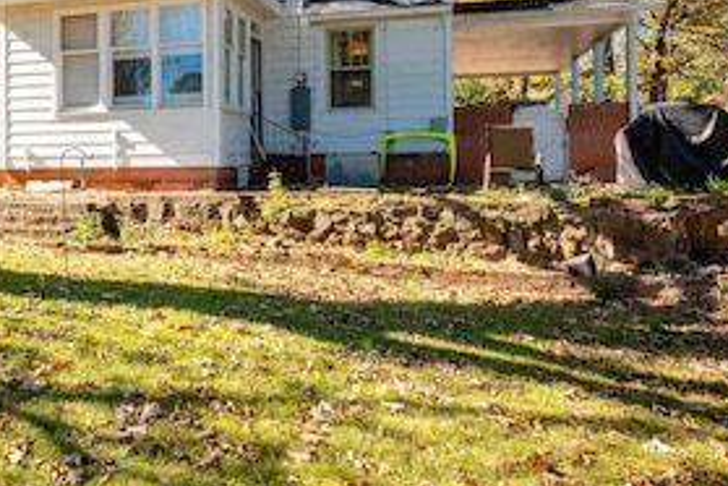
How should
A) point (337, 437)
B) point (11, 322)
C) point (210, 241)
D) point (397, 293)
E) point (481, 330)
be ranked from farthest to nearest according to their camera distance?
1. point (210, 241)
2. point (397, 293)
3. point (481, 330)
4. point (11, 322)
5. point (337, 437)

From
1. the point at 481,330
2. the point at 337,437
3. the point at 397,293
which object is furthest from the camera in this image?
the point at 397,293

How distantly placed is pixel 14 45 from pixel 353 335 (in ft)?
27.6

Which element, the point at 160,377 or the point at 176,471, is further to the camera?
the point at 160,377

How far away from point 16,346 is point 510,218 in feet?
21.4

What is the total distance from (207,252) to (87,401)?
189 inches

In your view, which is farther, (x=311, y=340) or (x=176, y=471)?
(x=311, y=340)

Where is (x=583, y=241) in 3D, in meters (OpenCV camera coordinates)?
(2.44, -0.09, 9.59)

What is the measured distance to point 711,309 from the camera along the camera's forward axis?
26.6 ft

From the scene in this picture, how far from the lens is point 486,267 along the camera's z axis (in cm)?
917

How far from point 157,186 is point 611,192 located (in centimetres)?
622

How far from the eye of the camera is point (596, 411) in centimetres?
477

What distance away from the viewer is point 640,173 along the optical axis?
1337cm

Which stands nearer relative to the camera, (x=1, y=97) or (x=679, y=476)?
(x=679, y=476)

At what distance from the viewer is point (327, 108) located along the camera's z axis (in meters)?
12.7

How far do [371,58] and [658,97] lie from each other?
17111 mm

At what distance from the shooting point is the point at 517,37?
602 inches

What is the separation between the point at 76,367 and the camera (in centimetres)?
424

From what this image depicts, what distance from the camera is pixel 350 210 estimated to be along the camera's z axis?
31.6 ft

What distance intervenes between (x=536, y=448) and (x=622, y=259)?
583 cm

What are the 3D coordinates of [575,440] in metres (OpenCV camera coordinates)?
(1.00, 0.95, 4.29)

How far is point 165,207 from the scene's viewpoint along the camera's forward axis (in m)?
9.56

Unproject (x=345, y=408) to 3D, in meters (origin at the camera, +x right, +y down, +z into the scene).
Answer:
(-0.14, 0.88, 4.28)
